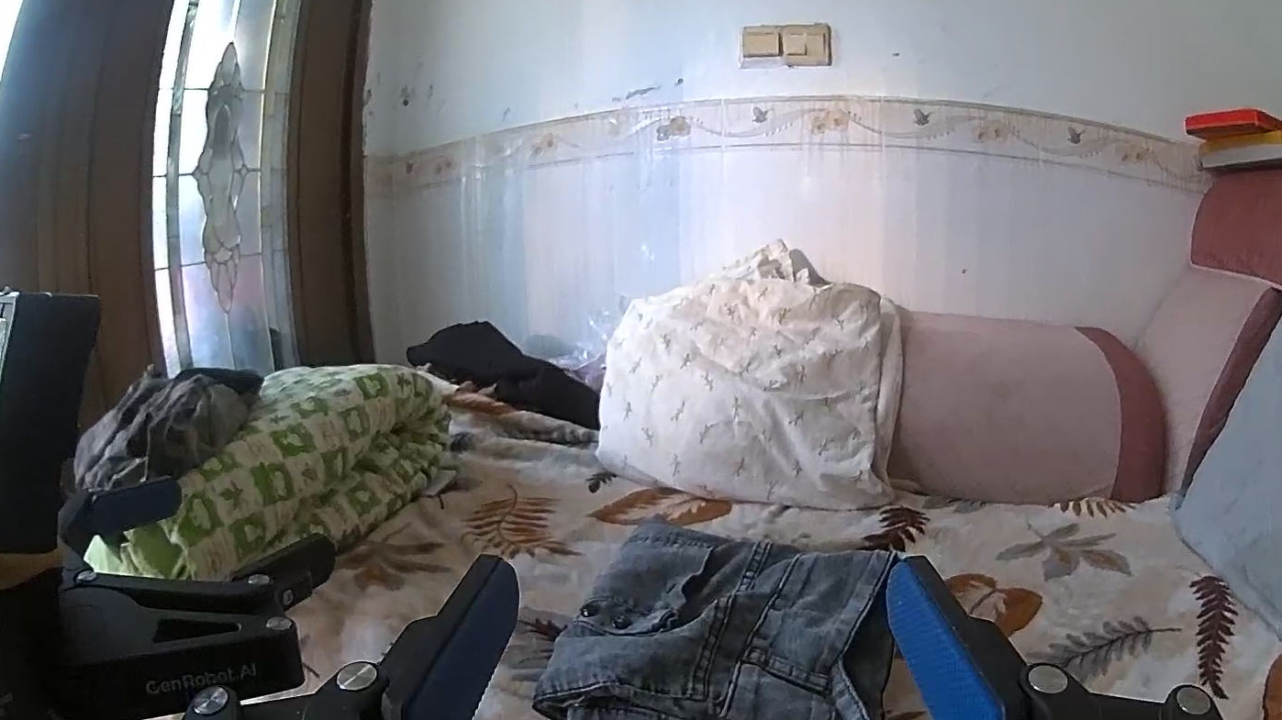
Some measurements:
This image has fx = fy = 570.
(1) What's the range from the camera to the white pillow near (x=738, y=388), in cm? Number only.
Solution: 67.9
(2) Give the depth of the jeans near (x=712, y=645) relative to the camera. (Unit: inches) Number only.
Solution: 13.1
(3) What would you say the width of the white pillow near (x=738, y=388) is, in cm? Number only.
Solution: 39.2
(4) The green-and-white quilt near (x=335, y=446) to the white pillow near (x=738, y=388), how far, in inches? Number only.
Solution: 18.2
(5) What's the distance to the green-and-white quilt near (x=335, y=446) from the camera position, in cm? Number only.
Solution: 48.9
